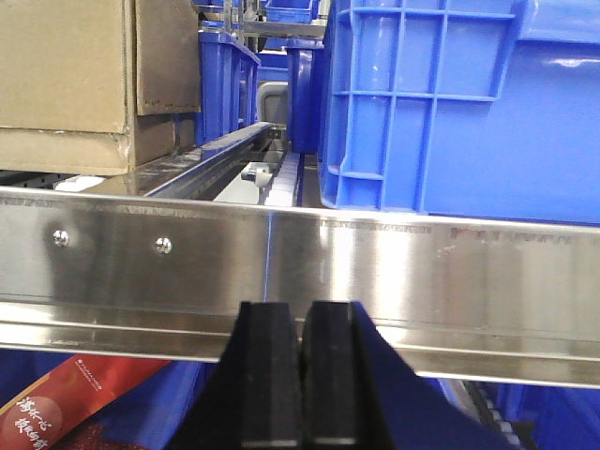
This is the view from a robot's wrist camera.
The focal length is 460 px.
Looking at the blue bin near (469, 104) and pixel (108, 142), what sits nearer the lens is the blue bin near (469, 104).
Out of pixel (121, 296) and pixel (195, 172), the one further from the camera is pixel (195, 172).
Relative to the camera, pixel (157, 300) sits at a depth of 26.3 cm.
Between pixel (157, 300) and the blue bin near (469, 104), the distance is 22.2 cm.
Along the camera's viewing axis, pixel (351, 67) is 29.1 cm out.
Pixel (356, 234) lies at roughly 26.0 cm from the camera.
